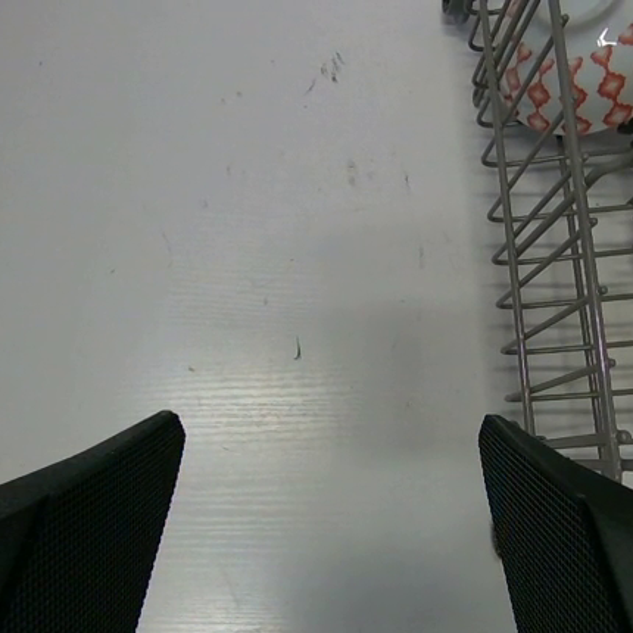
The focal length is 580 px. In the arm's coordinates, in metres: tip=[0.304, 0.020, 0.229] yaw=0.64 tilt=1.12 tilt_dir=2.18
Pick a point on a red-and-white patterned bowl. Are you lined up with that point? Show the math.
Red-and-white patterned bowl: at (599, 30)
Going straight down, the gripper lands at: (316, 469)
Offset right in the image ≈ 0.145 m
Offset up in the image ≈ 0.232 m
Image right, in the arm's axes = (cos(yaw), sin(yaw)) = (cos(0.64), sin(0.64)) = (0.802, 0.597)
Image up, in the arm's axes = (-sin(yaw), cos(yaw)) = (-0.597, 0.802)
Move = offset right · image right + offset up · image up = 0.145 · (0.802, 0.597) + 0.232 · (-0.597, 0.802) = (-0.022, 0.273) m
New position = tip + move = (0.304, 0.020) + (-0.022, 0.273) = (0.282, 0.293) m
Distance to move = √((-0.022)² + 0.273²) = 0.274 m
Lined up (within 0.02 m)? 0.274 ≥ 0.02, so no
